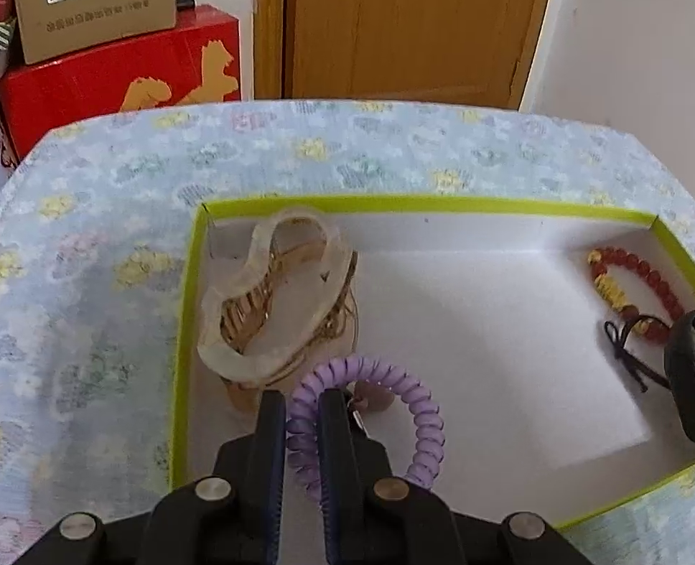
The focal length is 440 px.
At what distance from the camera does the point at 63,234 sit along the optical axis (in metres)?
0.208

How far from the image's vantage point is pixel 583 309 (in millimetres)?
213

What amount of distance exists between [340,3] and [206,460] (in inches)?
36.12

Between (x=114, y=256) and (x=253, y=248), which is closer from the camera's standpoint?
(x=253, y=248)

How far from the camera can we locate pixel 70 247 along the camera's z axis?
0.202 metres

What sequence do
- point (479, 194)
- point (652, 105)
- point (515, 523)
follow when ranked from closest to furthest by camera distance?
point (515, 523) → point (479, 194) → point (652, 105)

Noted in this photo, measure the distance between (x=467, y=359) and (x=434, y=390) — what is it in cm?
2.3

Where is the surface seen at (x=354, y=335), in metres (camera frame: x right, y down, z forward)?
(0.003, 0.021, 0.174)

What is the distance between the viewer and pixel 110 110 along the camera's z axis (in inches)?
22.92

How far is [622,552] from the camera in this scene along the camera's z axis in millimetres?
127

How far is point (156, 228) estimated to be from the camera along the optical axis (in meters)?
0.218

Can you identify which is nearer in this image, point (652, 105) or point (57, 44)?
point (57, 44)

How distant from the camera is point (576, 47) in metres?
1.129

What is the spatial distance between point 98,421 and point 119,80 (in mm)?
603

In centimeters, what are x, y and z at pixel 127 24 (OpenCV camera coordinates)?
(-31.5, -38.7, 51.4)

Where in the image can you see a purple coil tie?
[364, 420]

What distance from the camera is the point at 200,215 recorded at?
180 mm

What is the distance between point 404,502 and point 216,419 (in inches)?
3.82
